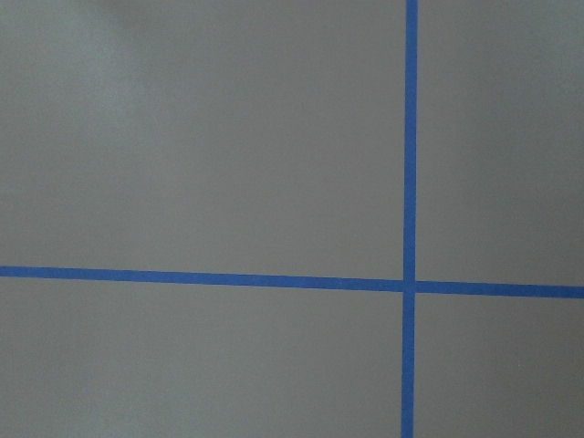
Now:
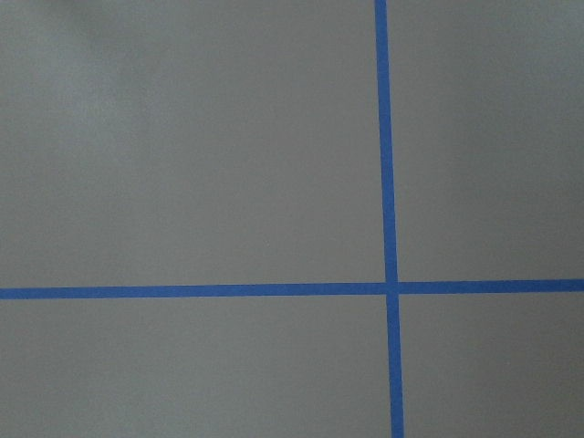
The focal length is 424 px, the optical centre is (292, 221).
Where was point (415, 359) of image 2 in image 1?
[428, 357]
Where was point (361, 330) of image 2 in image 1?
[377, 326]
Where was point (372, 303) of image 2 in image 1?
[389, 300]
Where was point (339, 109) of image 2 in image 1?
[366, 107]
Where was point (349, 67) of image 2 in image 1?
[378, 67]
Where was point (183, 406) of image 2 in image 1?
[198, 392]
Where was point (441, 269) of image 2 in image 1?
[458, 270]
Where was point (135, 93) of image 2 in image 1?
[164, 82]
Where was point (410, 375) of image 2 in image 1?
[422, 372]
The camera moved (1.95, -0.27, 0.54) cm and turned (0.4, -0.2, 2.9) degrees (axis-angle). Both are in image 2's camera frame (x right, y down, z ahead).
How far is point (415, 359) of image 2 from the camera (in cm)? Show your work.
Match in image 1: (428, 357)
Lens distortion: small
Corrected for the turn = (428, 357) rotated by (-0.4, 0.2, -2.9) degrees = (437, 353)
Disparity in x = 437 − 415 = 22 px
Pixels from centre = 437 − 292 = 145 px
Depth = (focal length × move right − pixels from centre × move ahead) / disparity = (424 × 1.95 − 145 × 0.54) / 22 = (826.8 − 78.3) / 22 = 748.5 / 22 = 34.0 cm
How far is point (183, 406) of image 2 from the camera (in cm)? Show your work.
Match in image 1: (198, 392)
Lens distortion: small
Corrected for the turn = (198, 392) rotated by (-0.4, 0.2, -2.9) degrees = (208, 400)
Disparity in x = 208 − 183 = 25 px
Pixels from centre = 208 − 292 = -84 px
Depth = (focal length × move right − pixels from centre × move ahead) / disparity = (424 × 1.95 − (-84) × 0.54) / 25 = (826.8 − (-45.36)) / 25 = 872.16 / 25 = 34.9 cm
